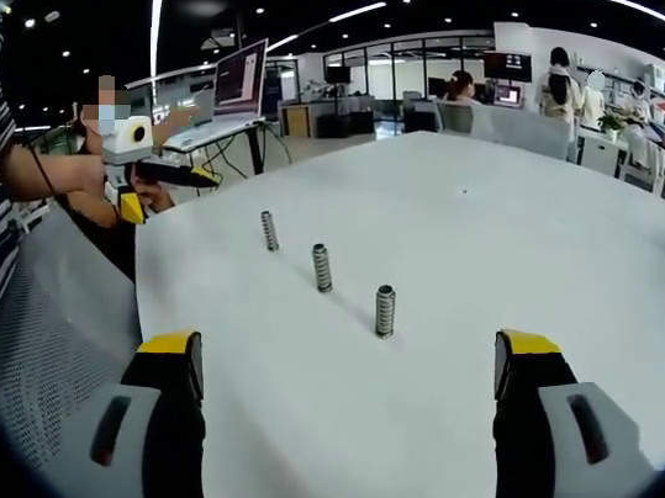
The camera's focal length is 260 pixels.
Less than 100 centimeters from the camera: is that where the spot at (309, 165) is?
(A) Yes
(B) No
A
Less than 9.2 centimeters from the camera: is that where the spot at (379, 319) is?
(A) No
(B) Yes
A
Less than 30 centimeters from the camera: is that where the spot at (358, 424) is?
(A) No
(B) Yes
B
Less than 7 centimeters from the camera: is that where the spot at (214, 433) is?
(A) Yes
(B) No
B
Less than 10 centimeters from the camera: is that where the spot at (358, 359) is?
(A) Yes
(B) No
B
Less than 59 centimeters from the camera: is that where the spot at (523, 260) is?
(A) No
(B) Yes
B
